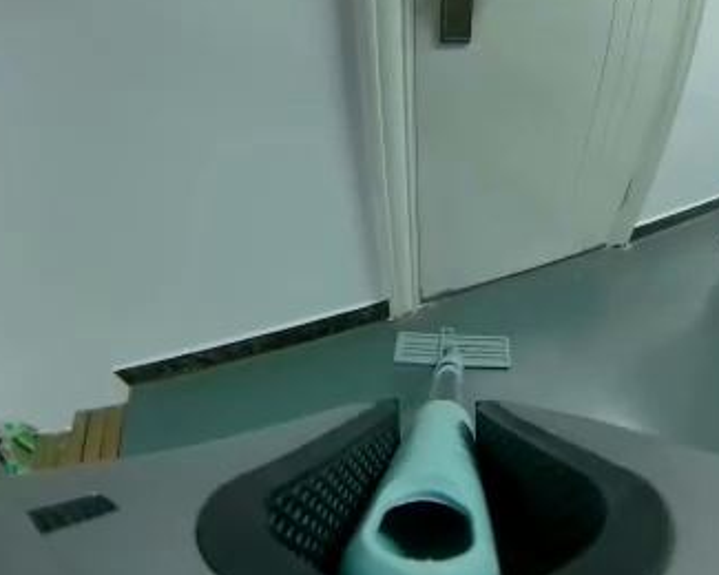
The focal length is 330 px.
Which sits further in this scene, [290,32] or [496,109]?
[496,109]

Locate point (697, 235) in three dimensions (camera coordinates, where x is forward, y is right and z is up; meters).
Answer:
(1.287, 1.907, 0.234)

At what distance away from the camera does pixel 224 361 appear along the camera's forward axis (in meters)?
1.243

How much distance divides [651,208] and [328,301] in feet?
5.304

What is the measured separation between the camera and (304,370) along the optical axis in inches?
47.05

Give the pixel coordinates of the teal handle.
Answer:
(421,540)

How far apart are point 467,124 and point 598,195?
29.82 inches

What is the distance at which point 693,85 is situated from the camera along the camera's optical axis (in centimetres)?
78.3

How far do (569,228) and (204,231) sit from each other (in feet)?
4.405

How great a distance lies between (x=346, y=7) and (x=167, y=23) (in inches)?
14.80

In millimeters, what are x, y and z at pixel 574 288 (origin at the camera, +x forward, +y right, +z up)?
(1233, 900, -27)

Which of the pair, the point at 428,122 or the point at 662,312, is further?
the point at 662,312

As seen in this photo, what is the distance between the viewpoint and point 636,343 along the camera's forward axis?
3.308ft

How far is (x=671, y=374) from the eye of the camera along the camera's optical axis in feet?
2.912

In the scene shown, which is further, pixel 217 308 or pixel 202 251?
pixel 217 308

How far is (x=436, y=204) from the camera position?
988mm

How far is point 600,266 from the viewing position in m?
1.284

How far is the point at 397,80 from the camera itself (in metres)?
0.683
